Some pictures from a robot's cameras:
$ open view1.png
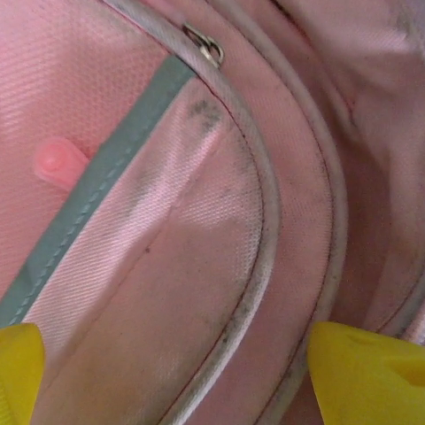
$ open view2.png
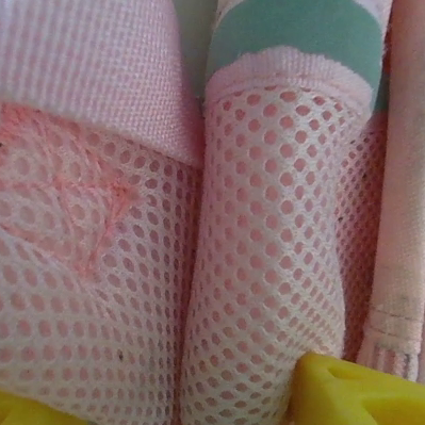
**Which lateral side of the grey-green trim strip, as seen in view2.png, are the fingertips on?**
Left.

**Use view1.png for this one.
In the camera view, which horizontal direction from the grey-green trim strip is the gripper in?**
Right.

